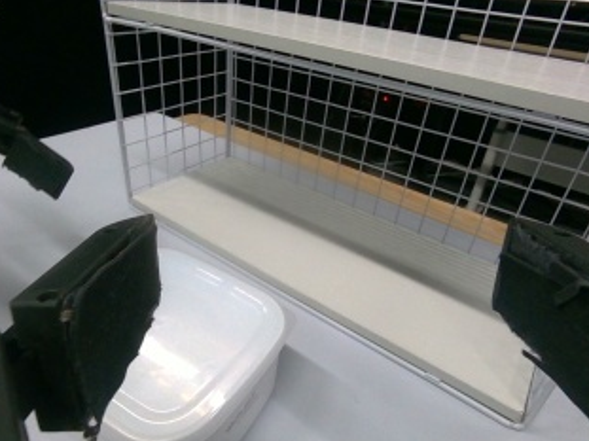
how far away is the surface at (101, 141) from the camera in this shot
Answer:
58.0 centimetres
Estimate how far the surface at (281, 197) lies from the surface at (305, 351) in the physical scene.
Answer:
20.2 centimetres
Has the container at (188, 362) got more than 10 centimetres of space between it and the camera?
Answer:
yes
